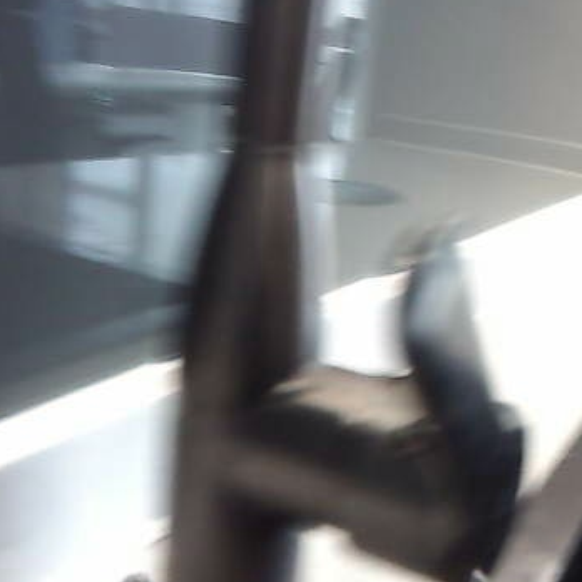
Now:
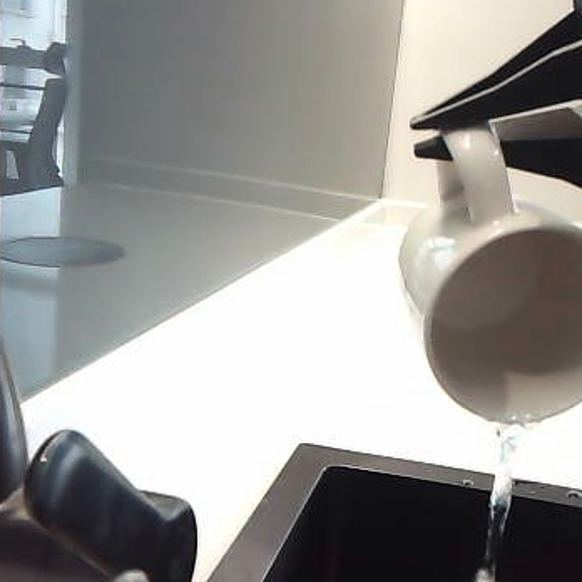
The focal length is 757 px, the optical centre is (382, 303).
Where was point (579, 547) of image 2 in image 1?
out of view
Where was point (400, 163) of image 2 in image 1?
out of view
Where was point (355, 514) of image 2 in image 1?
out of view
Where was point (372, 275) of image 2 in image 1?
out of view
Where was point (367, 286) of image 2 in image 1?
out of view
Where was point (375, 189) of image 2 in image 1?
out of view
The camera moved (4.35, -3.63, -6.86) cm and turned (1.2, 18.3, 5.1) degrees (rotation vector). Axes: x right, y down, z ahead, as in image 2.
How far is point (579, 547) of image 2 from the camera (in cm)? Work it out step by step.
Match in image 1: out of view, so can't triangulate
Depth by eye ≈ 45.9 cm
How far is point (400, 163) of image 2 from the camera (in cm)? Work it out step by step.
Match in image 1: out of view, so can't triangulate
Depth by eye ≈ 138.1 cm
